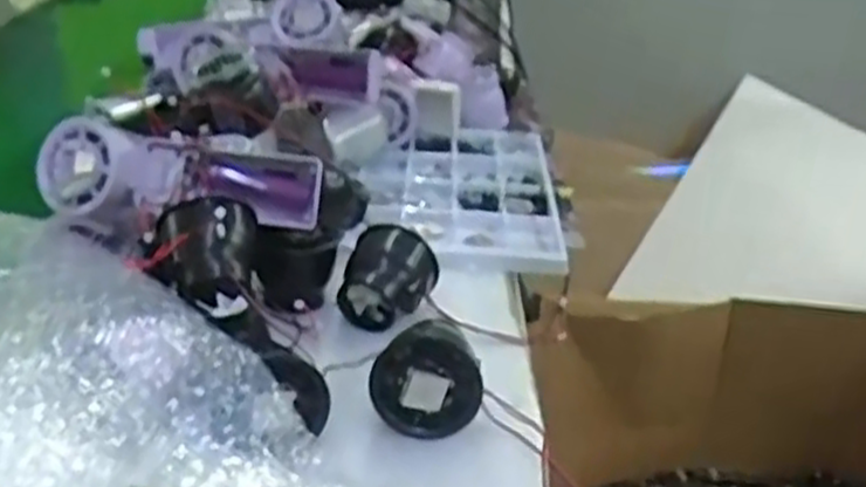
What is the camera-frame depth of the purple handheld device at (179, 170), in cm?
53.0
